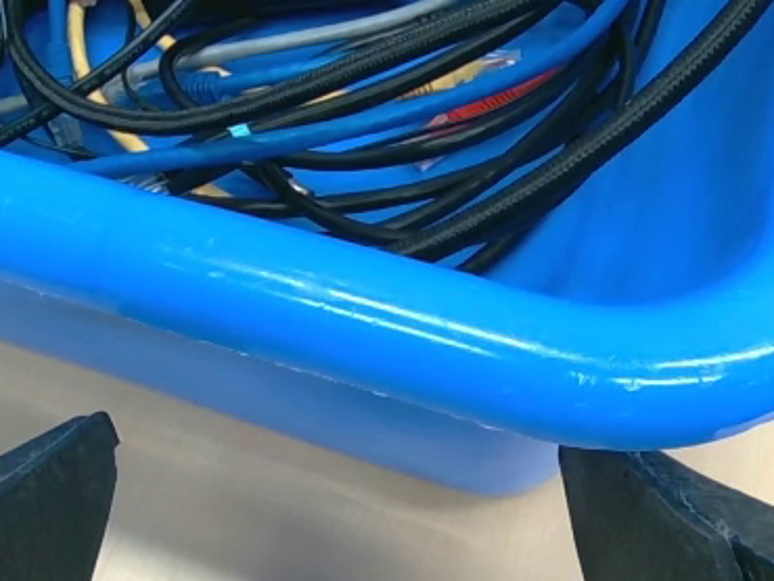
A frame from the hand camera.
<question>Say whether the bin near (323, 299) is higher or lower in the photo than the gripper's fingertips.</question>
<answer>higher</answer>
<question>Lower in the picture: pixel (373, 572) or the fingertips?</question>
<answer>pixel (373, 572)</answer>
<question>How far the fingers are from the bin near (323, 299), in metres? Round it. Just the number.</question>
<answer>0.05</answer>
